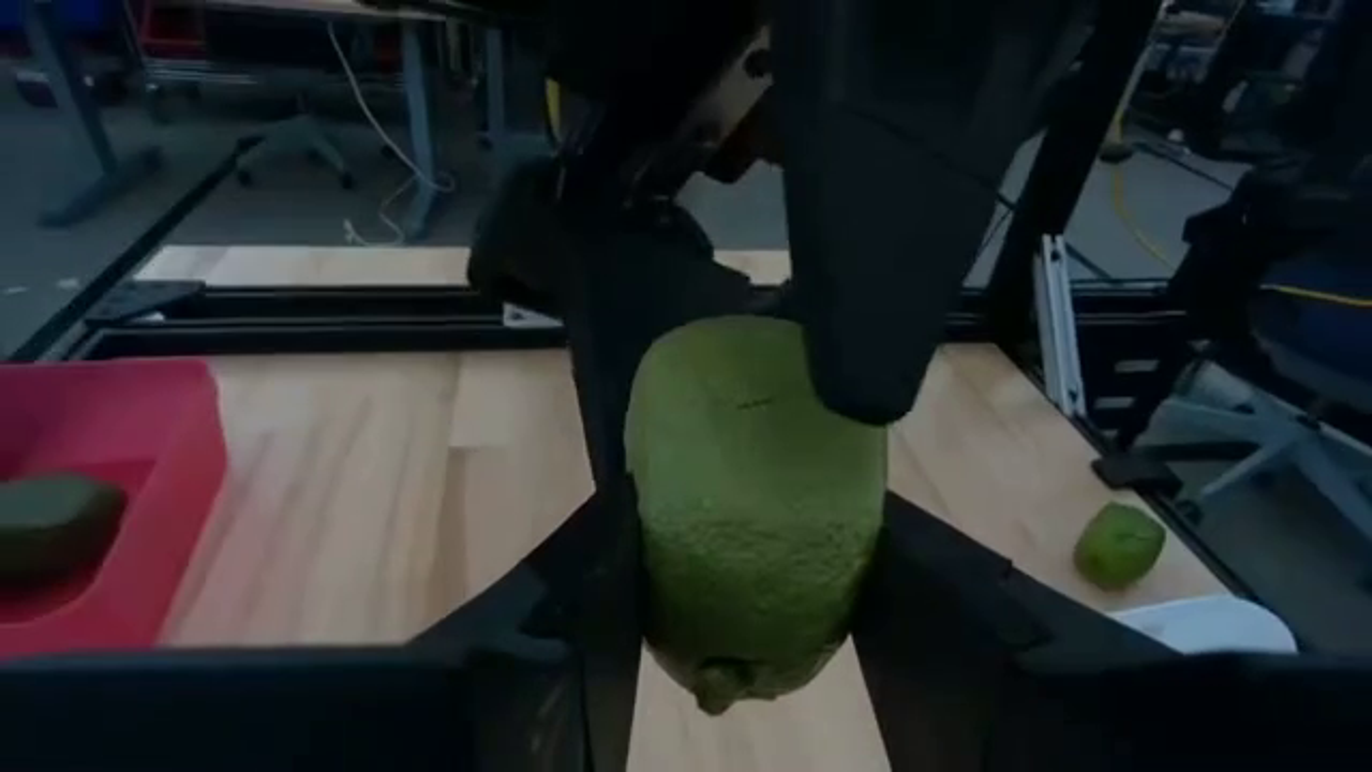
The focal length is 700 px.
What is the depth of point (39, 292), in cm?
205.9
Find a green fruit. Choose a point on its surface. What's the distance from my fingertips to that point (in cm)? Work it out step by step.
Where the fingertips would meet: pixel (755, 514), depth ≈ 11.0 cm
Green fruit: pixel (755, 468), depth ≈ 8.8 cm
Forward = object depth − fingertip depth = 8.8 − 11.0 = -2.2 cm
Right of the fingertips ≈ -0.2 cm
Down from the fingertips ≈ -1.0 cm
Straight-line distance = √(forward² + right² + down²) = √((-2.2)² + (-0.2)² + (-1.0)²) = 2.4 cm
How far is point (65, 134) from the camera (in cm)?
299.8
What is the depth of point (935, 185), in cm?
8.6
